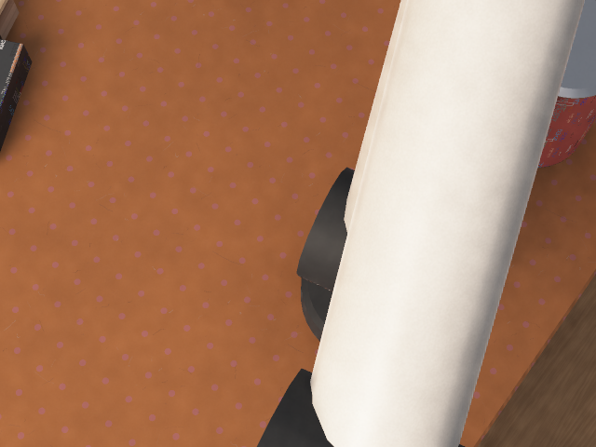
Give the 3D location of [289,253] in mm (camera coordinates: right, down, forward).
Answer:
(-6, 20, 677)

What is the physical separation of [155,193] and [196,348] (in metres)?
0.11

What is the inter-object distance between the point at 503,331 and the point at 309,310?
130mm

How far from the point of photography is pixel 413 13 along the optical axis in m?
0.30

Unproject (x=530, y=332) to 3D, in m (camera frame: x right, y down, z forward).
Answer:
(0.151, 0.071, 0.659)

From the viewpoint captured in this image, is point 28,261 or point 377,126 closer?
point 377,126

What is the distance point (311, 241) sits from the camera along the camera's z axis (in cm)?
55.0

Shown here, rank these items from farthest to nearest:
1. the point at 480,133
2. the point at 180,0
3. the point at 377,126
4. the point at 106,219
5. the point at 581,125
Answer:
the point at 180,0
the point at 106,219
the point at 581,125
the point at 377,126
the point at 480,133

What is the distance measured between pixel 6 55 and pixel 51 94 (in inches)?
1.60

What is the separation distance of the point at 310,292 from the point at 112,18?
0.26 meters

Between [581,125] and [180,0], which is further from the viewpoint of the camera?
[180,0]

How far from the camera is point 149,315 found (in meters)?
0.66

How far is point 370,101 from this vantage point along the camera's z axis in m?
0.72

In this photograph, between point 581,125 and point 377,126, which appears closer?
point 377,126

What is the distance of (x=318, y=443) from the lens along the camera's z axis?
317mm

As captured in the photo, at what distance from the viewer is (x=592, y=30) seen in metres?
0.61

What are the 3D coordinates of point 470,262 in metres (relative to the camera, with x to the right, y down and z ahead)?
(0.052, 0.012, 0.303)

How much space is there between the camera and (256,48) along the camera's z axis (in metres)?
0.73

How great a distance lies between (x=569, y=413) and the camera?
1263mm

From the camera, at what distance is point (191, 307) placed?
0.66 metres

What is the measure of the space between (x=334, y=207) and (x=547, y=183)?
211 millimetres

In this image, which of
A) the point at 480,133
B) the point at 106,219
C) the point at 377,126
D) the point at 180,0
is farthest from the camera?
the point at 180,0

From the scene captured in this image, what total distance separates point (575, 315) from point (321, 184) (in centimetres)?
71.6
